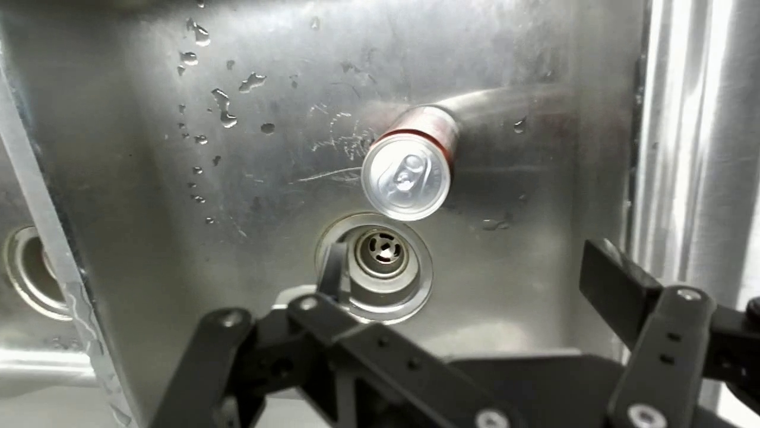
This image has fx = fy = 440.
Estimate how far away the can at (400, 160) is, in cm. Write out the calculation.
Physical size ≈ 5.0 cm
Opposite edges: (367, 155), (451, 169)
Size in pixels = √((451 - 367)² + (169 - 155)²) = 85 px
Depth = focal length · physical size / size in pixels = 440 · 5.0 / 85 = 25.9 cm
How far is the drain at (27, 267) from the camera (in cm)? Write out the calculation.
Physical size ≈ 10.0 cm
Opposite edges: (14, 233), (48, 316)
Size in pixels = √((48 - 14)² + (316 - 233)²) = 90 px
Depth = focal length · physical size / size in pixels = 440 · 10.0 / 90 = 48.9 cm
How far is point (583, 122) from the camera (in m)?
0.312
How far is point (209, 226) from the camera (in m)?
0.388
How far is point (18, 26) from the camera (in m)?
0.251
